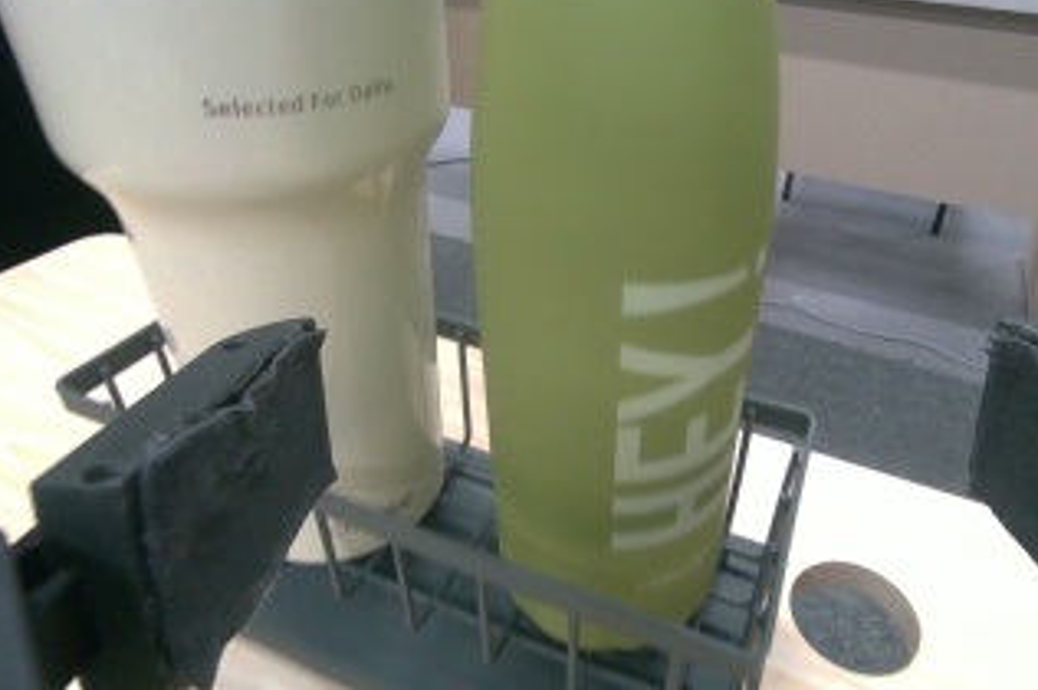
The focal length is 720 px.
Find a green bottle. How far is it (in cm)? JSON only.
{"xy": [625, 264], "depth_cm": 14.0}
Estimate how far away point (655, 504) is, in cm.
17.5
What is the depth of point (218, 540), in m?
0.069
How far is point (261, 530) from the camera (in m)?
0.077
